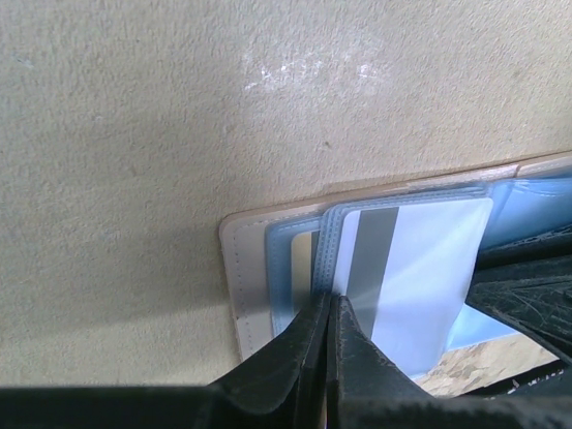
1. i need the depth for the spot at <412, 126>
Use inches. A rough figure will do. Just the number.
5
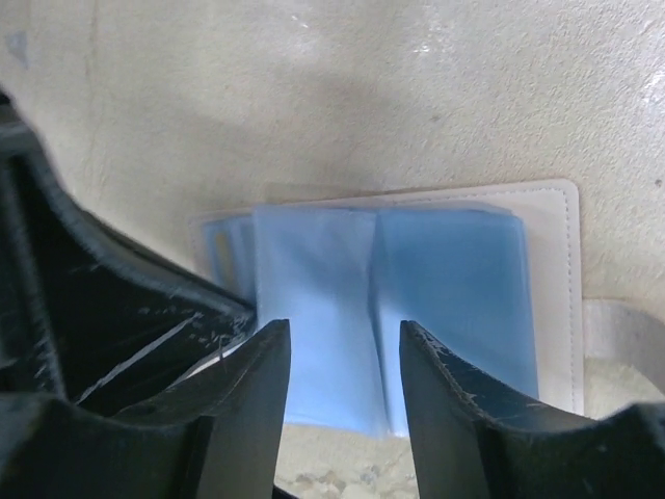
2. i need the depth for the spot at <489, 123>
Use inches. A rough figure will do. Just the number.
6
